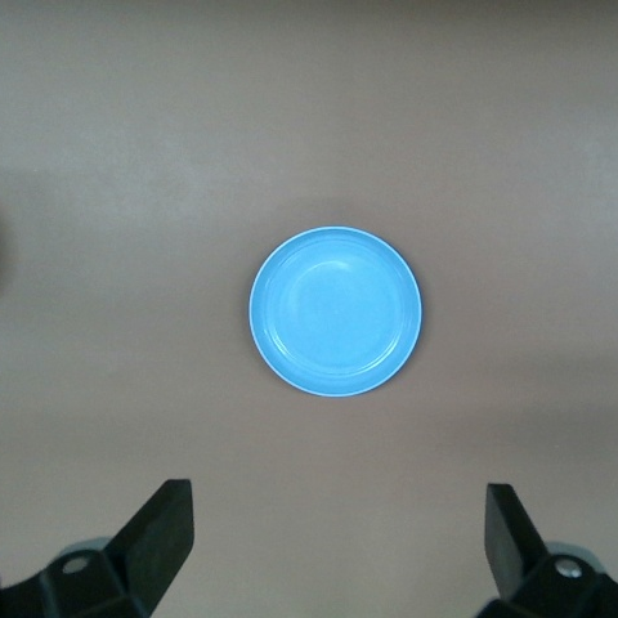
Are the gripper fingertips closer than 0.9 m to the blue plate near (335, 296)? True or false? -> True
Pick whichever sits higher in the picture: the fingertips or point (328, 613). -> The fingertips
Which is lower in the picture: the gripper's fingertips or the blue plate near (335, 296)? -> The gripper's fingertips
